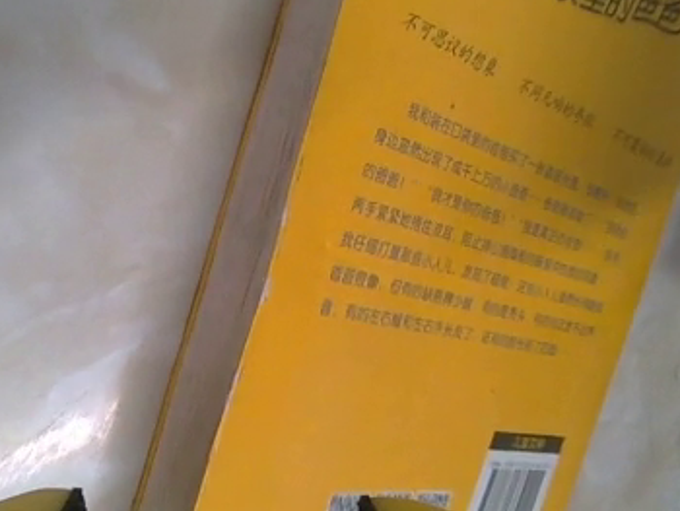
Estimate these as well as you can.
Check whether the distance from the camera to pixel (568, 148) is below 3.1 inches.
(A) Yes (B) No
B

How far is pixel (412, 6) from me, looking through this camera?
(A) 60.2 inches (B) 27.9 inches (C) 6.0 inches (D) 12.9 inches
C

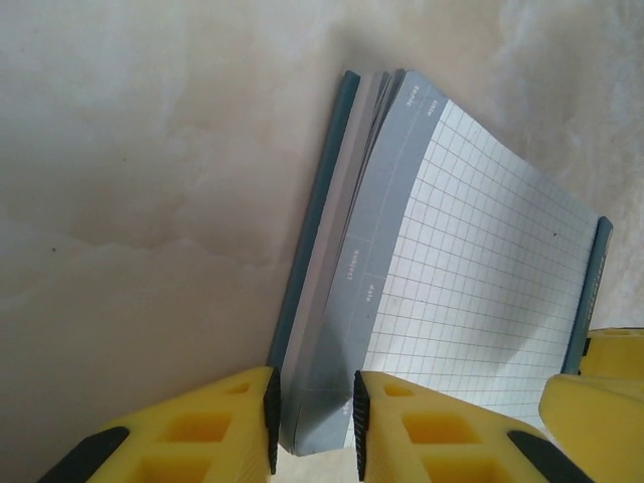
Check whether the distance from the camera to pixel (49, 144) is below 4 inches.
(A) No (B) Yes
B

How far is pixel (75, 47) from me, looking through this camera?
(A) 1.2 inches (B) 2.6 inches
B

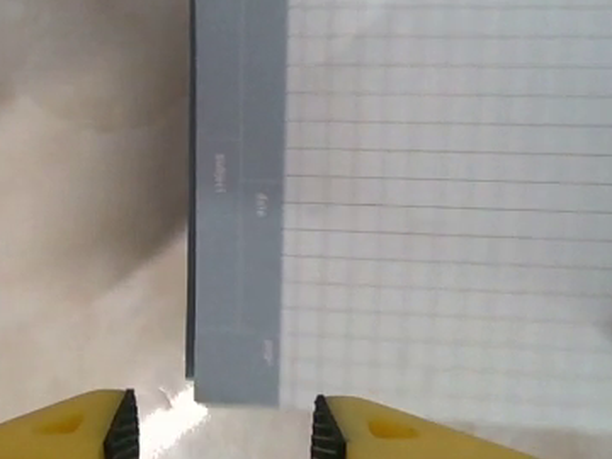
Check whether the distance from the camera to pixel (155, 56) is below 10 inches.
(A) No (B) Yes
B

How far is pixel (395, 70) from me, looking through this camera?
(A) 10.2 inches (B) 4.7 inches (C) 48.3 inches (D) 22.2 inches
B

